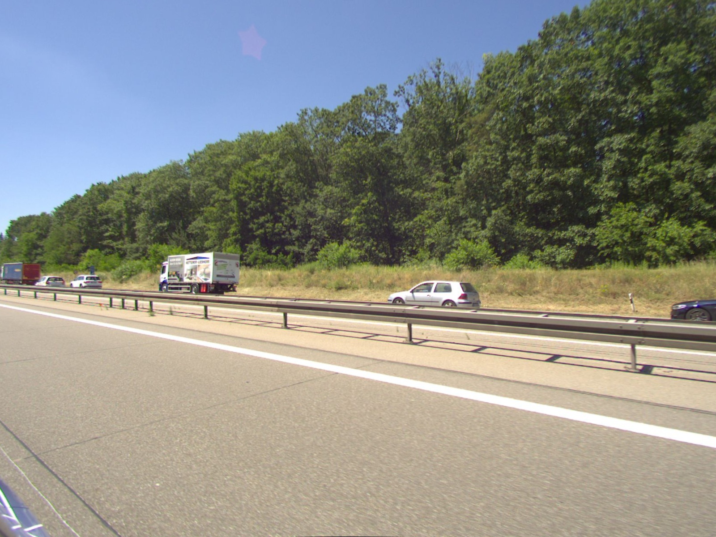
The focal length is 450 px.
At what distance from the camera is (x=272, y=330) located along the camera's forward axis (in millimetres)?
11520

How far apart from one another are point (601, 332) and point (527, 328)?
1.07m

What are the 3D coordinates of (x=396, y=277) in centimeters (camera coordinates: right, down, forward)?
(311, 68, 3631)

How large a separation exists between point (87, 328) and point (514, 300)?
13875mm

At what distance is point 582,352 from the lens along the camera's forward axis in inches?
314

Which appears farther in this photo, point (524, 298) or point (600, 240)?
point (600, 240)

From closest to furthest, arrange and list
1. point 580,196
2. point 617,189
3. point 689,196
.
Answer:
point 689,196 < point 617,189 < point 580,196

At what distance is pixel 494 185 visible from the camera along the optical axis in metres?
43.1

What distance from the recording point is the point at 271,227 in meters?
62.3

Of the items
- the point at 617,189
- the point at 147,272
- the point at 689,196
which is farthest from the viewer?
the point at 147,272

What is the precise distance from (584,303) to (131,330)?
23.2 m

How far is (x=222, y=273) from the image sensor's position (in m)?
34.7

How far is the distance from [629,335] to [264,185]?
6153 centimetres

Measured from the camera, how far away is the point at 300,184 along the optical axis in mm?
71260

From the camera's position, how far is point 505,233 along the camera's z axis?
41.3m

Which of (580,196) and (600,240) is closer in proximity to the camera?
(600,240)

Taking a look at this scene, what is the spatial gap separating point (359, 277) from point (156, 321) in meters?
25.5

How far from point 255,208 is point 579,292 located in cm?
4720

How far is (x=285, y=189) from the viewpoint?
63.5 metres

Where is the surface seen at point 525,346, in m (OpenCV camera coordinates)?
(3.32, 1.50, 8.91)

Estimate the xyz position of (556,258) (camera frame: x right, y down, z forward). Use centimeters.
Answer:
(1631, -79, 3693)

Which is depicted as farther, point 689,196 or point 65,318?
point 689,196

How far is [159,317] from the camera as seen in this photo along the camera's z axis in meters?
15.4
